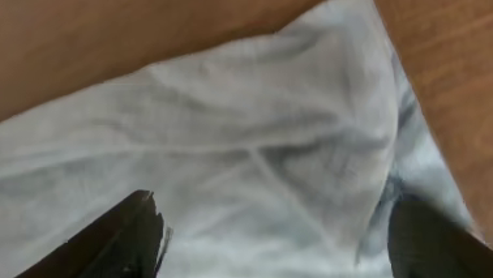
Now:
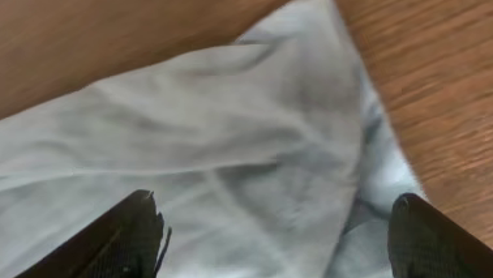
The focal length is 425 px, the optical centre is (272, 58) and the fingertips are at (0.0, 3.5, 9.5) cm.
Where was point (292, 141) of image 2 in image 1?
[332, 124]
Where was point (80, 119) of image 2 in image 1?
[133, 100]
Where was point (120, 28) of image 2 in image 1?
[172, 16]
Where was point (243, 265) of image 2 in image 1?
[283, 235]
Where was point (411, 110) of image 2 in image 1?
[443, 99]
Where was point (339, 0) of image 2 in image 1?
out of view
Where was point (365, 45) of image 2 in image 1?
[401, 39]
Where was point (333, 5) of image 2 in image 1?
[371, 2]
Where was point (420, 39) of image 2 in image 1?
[453, 35]
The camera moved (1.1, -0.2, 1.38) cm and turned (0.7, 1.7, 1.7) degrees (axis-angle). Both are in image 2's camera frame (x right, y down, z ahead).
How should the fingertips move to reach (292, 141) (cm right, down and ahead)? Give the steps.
Match in image 1: (332, 124)
Lens distortion: small
With the camera's turn undone = (332, 124) rotated by (-0.7, -1.7, -1.7) degrees = (321, 127)
Shift in x = 321 - 292 = 29 px
Pixels from centre = 321 - 272 = 49 px
Depth = (focal length * move right - pixels from centre * move ahead) / shift = (425 * 1.1 - 49 * 1.38) / 29 = (467.5 - 67.62) / 29 = 399.88 / 29 = 13.8 cm
Right of the camera = (x - centre x) * depth / focal length = (292 - 272) * 13.8 / 425 = 0.6 cm
Down from the camera = (y - centre y) * depth / focal length = (141 - 58) * 13.8 / 425 = 2.7 cm
From the fingertips = (right, down, depth) - fingertips = (0.6, 2.7, 13.8) - (0.0, 3.5, 9.5) = (0.6, -0.8, 4.3) cm
If I closed now, would that point be between the fingertips? no
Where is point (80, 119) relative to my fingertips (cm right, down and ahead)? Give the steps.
Match in image 1: (133, 100)
Lens distortion: small
With the camera's turn undone = (133, 100) rotated by (-0.7, -1.7, -1.7) degrees = (120, 110)
Shift in x = 120 - 80 = 40 px
Pixels from centre = 120 - 272 = -152 px
Depth = (focal length * move right - pixels from centre * move ahead) / shift = (425 * 1.1 - (-152) * 1.38) / 40 = (467.5 - (-209.76)) / 40 = 677.26 / 40 = 16.9 cm
Right of the camera = (x - centre x) * depth / focal length = (80 - 272) * 16.9 / 425 = -7.6 cm
Down from the camera = (y - centre y) * depth / focal length = (119 - 58) * 16.9 / 425 = 2.4 cm
From the fingertips = (right, down, depth) - fingertips = (-7.6, 2.4, 16.9) - (0.0, 3.5, 9.5) = (-7.6, -1.1, 7.4) cm
If I closed now, would that point be between the fingertips? no
